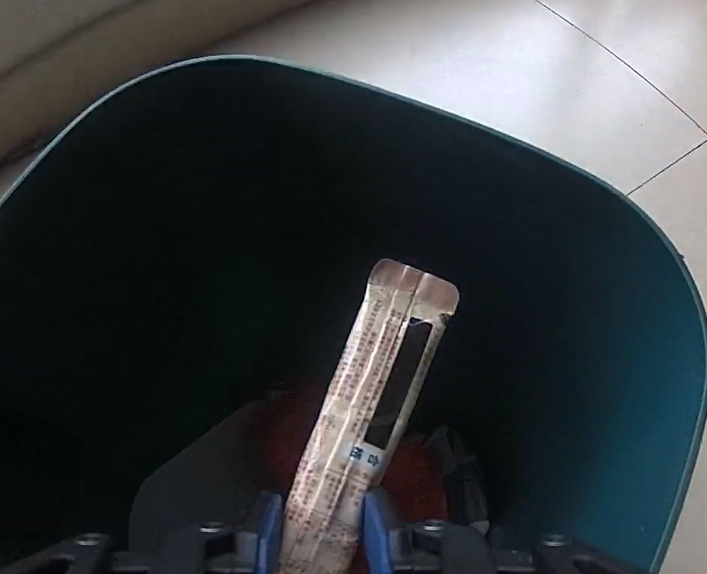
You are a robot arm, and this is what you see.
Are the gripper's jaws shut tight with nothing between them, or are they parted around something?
They are parted slightly, with a long, slim packet between them.
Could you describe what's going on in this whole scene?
A gripper with blue pads is holding a long, slim, pale packet with small printed text over a deep teal bin. Inside the dark bin there is something reddish and some other dim, crumpled material. A pale floor with thin dark lines shows outside the bin.
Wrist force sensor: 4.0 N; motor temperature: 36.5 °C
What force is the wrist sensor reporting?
The wrist force sensor reads 4.0 N.
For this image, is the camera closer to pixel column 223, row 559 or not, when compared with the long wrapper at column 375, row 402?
Yes
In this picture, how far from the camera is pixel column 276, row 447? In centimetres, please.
40.9cm
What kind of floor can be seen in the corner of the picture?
It is a pale floor with thin dark lines, like large tiles.
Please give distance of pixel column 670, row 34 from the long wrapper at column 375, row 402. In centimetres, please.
89.7cm
